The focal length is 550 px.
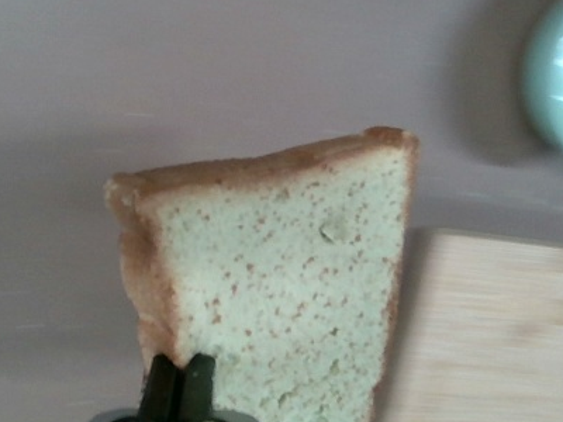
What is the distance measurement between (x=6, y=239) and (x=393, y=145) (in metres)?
0.237

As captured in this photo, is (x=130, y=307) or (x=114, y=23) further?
(x=130, y=307)

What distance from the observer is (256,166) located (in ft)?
0.502

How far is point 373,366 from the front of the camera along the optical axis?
0.626 feet

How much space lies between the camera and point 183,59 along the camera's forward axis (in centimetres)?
30.1

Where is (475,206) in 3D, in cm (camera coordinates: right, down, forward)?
(12.6, -0.4, 37.3)

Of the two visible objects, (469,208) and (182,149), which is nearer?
(182,149)

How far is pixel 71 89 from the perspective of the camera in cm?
28.9

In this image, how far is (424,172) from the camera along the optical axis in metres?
0.357

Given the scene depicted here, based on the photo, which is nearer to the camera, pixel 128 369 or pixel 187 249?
pixel 187 249

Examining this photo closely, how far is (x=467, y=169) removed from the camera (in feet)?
1.196

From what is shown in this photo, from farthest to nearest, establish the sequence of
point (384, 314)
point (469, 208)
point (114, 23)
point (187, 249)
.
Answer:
point (469, 208) > point (114, 23) > point (384, 314) > point (187, 249)

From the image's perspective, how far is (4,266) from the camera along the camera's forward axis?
0.305 metres

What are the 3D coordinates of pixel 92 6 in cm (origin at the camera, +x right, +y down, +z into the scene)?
(-10.2, -11.1, 28.1)

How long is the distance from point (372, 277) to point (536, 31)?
10.04 inches

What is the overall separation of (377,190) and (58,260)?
21.9 cm

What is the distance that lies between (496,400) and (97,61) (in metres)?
0.348

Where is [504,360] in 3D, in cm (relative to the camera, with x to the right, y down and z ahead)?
(15.1, 10.2, 39.4)

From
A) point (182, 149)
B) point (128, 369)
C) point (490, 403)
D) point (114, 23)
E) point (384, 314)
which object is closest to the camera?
point (384, 314)

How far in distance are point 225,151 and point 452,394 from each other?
23.0 centimetres

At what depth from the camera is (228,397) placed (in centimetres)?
15.9

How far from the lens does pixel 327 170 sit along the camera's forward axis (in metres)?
0.158
